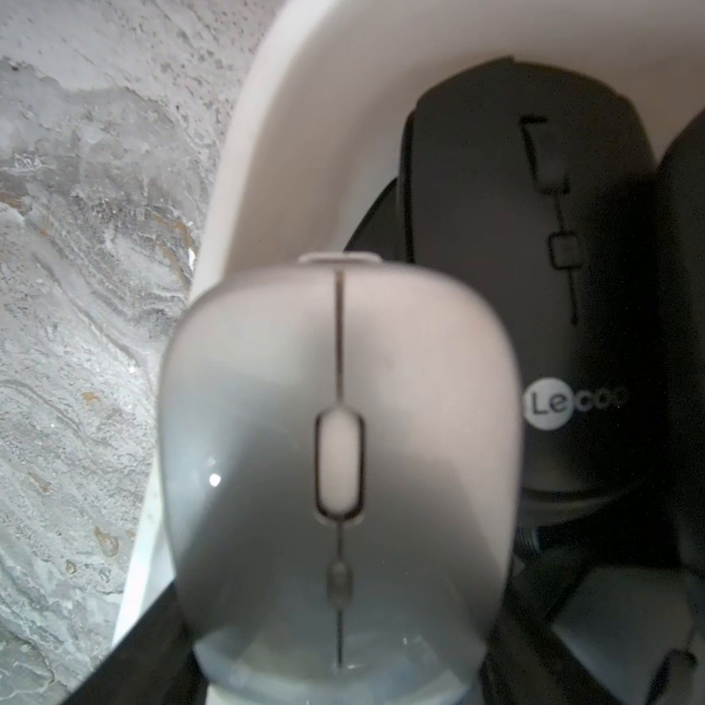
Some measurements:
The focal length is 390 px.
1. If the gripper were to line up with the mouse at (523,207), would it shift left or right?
right
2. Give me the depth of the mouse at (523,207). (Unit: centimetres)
roughly 7.7 cm
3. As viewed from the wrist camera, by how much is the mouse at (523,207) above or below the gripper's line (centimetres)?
up: 7.6 cm
